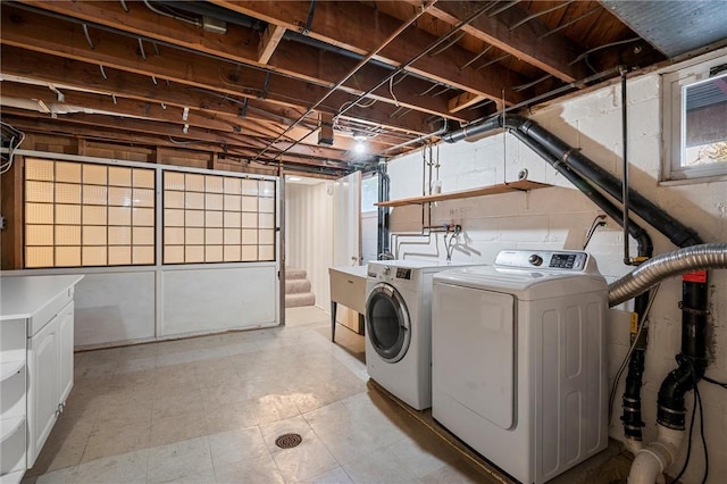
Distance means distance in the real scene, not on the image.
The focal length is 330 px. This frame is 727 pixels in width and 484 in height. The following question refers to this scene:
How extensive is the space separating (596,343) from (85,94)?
404 centimetres

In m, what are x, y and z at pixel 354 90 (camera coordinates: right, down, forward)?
(-0.06, -1.08, 2.34)

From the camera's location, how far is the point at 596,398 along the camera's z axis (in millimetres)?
1871

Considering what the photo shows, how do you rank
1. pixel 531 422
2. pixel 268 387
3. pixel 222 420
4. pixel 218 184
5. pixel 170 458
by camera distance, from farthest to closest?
1. pixel 218 184
2. pixel 268 387
3. pixel 222 420
4. pixel 170 458
5. pixel 531 422

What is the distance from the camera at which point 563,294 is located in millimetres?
1700

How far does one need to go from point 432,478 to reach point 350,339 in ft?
7.65

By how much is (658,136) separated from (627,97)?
1.03ft

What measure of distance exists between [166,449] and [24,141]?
11.5 feet

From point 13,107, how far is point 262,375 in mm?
3126

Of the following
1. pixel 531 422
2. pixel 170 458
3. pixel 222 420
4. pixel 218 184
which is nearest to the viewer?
pixel 531 422

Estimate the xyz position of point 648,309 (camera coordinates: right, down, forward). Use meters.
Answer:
(1.62, 0.38, 1.87)

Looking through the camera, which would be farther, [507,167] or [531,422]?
[507,167]

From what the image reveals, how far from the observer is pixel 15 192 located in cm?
323

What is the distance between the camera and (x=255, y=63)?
195 cm

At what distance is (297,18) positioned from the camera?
1.58 metres

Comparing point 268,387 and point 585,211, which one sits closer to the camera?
point 585,211

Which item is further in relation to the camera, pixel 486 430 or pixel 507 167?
pixel 507 167

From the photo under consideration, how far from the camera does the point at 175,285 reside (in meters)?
3.98

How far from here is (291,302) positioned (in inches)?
226

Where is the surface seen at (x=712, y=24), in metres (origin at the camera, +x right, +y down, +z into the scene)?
(1.57, -0.98, 1.48)

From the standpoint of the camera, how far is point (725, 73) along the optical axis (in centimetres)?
165

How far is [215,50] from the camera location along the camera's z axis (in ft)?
5.99

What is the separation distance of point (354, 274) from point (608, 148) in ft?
7.60
